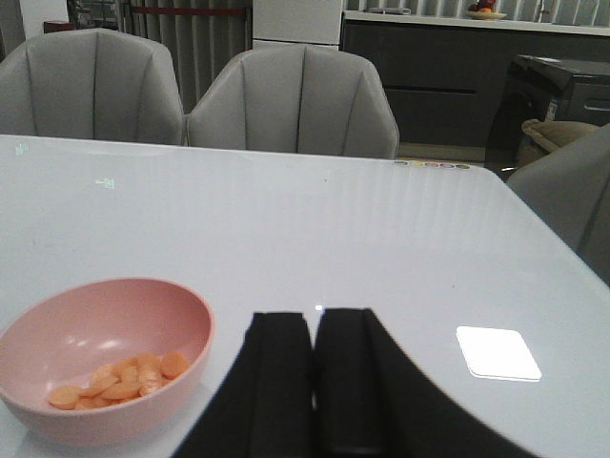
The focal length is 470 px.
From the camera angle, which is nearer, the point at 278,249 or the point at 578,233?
the point at 278,249

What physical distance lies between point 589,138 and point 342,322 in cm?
81.7

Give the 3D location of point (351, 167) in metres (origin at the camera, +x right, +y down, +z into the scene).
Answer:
(0.088, -0.090, 0.837)

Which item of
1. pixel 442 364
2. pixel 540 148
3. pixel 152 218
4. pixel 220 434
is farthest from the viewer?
pixel 540 148

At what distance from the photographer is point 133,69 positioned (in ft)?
3.70

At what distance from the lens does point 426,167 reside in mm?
863

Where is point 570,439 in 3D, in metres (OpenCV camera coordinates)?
(0.186, 0.153, 0.328)

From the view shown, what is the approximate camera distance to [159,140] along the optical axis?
3.593 feet

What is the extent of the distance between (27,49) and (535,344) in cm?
121.3

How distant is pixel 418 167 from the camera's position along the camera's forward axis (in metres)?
0.86

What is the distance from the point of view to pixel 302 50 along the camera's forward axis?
3.843 feet

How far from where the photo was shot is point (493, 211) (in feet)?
2.29

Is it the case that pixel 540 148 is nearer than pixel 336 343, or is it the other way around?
pixel 336 343

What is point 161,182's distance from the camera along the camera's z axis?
722 mm

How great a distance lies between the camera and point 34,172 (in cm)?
73.0

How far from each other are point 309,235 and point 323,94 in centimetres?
63.9

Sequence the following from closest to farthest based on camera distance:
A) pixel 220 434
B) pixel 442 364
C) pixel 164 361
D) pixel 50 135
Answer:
pixel 220 434, pixel 164 361, pixel 442 364, pixel 50 135

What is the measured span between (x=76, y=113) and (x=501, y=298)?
1072mm

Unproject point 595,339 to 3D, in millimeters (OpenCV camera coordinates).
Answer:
(268, 111, 433)

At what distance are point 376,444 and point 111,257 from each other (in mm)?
489

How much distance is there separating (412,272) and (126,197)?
1.336 ft

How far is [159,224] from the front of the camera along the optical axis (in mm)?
590

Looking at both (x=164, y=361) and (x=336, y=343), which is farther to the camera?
(x=164, y=361)
